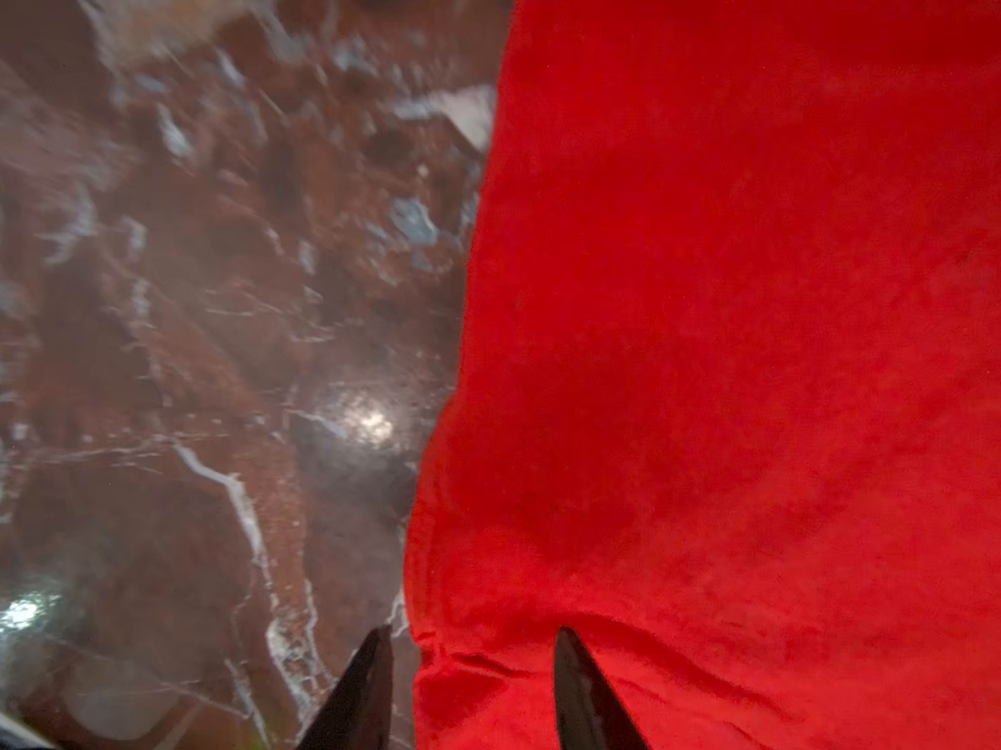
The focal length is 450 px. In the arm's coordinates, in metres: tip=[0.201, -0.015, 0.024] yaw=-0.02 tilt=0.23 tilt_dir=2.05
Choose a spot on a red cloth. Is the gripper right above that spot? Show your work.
Red cloth: at (770, 461)
Going straight down, the gripper lands at: (476, 586)
Gap right in the image ≈ 0.065 m
Gap up in the image ≈ 0.034 m
Image right, in the arm's axes = (cos(yaw), sin(yaw)) = (cos(-0.02), sin(-0.02)) = (1.000, -0.020)
Image up, in the arm's axes = (-sin(yaw), cos(yaw)) = (0.020, 1.000)
Move = gap right · image right + gap up · image up = 0.065 · (1.000, -0.020) + 0.034 · (0.020, 1.000) = (0.066, 0.033) m
New position = tip + move = (0.201, -0.015) + (0.066, 0.033) = (0.267, 0.018) m
Length of the move = √(0.066² + 0.033²) = 0.074 m
Lined up (within 0.02 m)? 0.074 ≥ 0.02, so no
